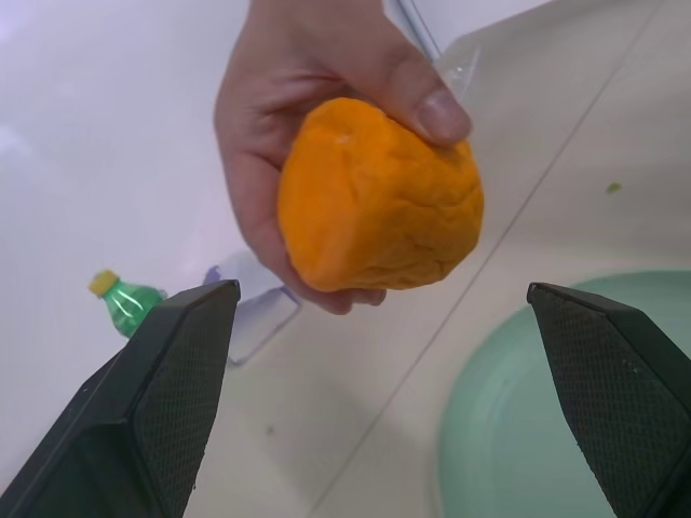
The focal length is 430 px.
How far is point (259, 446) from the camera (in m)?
0.362
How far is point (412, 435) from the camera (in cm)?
27.2
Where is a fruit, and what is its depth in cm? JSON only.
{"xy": [378, 200], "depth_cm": 11.1}
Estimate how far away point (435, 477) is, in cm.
24.4
